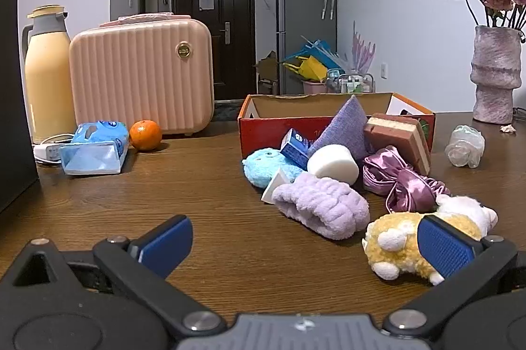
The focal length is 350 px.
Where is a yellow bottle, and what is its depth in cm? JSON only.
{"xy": [44, 38], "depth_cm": 60.2}
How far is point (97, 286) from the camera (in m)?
0.082
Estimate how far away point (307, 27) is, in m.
3.227
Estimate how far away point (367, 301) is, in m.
0.257
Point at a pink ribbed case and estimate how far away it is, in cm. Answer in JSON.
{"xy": [133, 70], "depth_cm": 63.7}
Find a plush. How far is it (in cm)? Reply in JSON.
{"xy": [261, 164], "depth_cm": 45.8}
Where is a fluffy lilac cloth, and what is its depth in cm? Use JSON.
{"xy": [325, 204], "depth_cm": 33.7}
